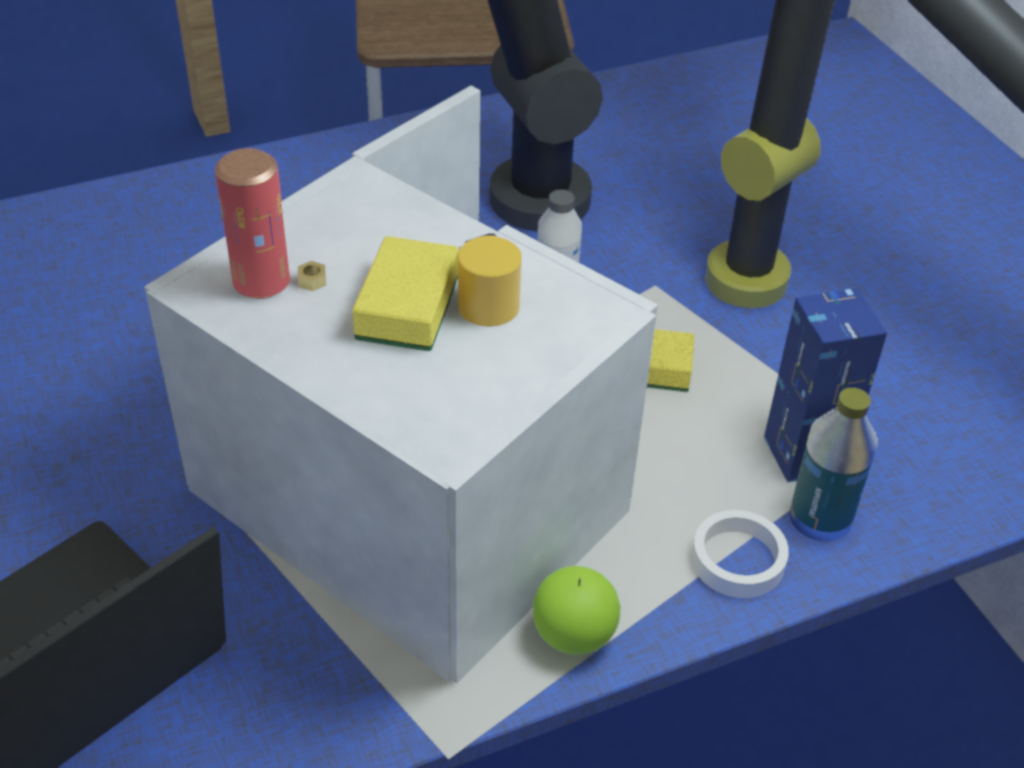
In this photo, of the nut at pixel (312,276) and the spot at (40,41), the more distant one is the spot at (40,41).
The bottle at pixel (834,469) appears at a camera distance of 132 centimetres.
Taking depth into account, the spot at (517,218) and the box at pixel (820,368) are 55 centimetres apart.
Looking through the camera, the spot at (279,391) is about 116 centimetres away.
